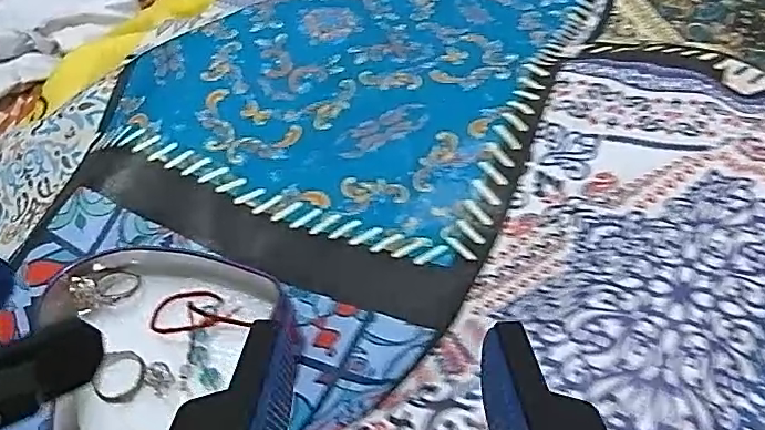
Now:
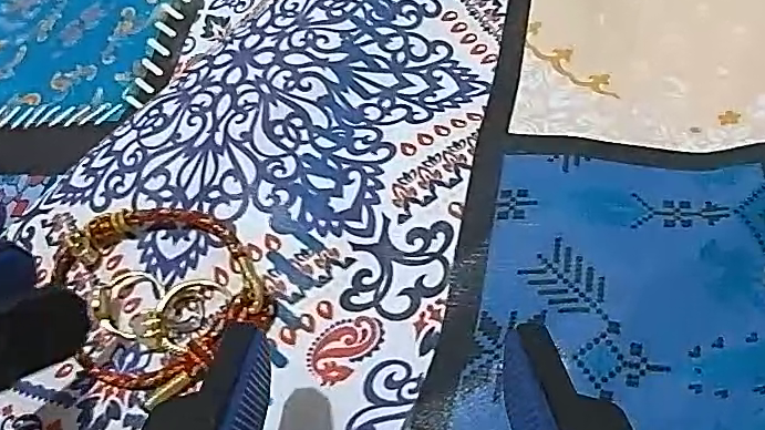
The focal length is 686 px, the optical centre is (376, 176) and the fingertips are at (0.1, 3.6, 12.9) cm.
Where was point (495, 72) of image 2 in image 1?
out of view
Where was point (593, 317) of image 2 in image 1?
out of view
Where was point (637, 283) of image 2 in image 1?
out of view
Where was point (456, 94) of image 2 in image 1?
out of view
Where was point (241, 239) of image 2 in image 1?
out of view
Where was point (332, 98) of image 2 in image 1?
[758, 354]
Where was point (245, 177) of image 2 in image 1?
[700, 424]
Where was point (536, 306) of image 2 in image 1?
out of view
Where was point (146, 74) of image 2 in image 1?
[472, 220]
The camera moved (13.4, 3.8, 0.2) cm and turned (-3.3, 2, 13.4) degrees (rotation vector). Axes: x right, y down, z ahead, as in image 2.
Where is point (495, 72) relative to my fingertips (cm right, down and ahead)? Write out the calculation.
Match in image 1: out of view, so can't triangulate
Depth ≈ 19.3 cm
Right of the camera = (x − centre x) × depth / focal length = (495 − 376) × 19.3 / 686 = 3.3 cm
Down from the camera = (y − centre y) × depth / focal length = (72 − 176) × 19.3 / 686 = -2.9 cm
Offset = (right, down, depth) − fingertips = (3.3, -2.9, 19.3) − (0.1, 3.6, 12.9) = (3.2, -6.5, 6.4) cm
Between the fingers? no
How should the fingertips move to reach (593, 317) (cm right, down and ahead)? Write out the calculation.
Match in image 1: out of view, so can't triangulate
Depth ≈ 12.8 cm
Right of the camera ≈ 4.3 cm
Down from the camera ≈ 2.8 cm
Offset = (right, down, depth) − fingertips = (4.3, 2.8, 12.8) − (0.1, 3.6, 12.9) = (4.2, -0.8, -0.1) cm
Between the fingers? maybe
